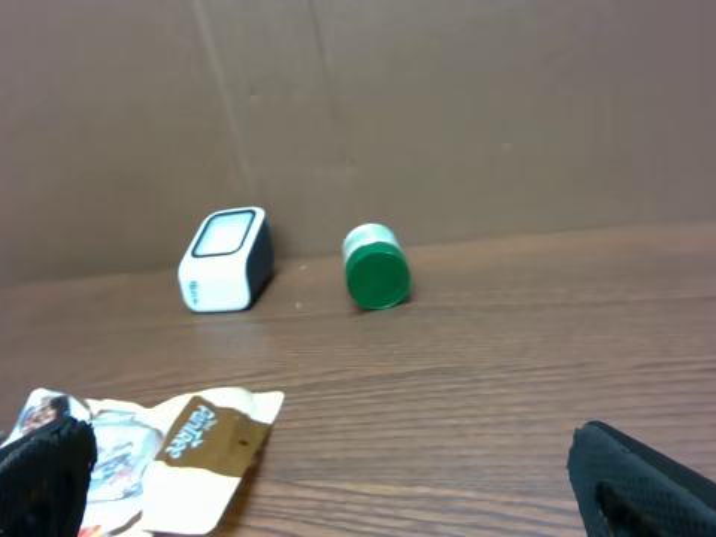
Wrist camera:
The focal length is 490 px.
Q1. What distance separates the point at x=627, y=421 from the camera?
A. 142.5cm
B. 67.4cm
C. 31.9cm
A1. C

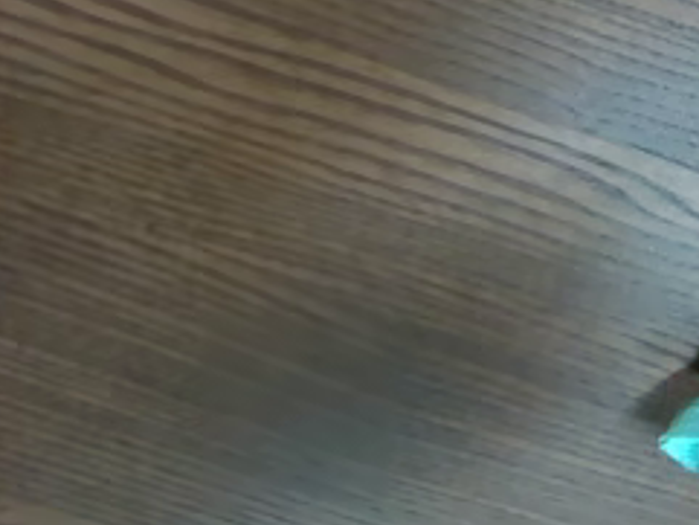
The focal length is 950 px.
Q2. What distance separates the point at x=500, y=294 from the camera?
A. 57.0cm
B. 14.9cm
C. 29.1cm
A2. C

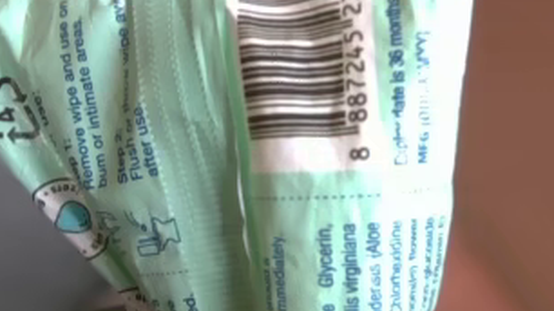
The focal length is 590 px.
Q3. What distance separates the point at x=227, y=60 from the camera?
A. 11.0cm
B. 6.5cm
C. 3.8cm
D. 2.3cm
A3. B

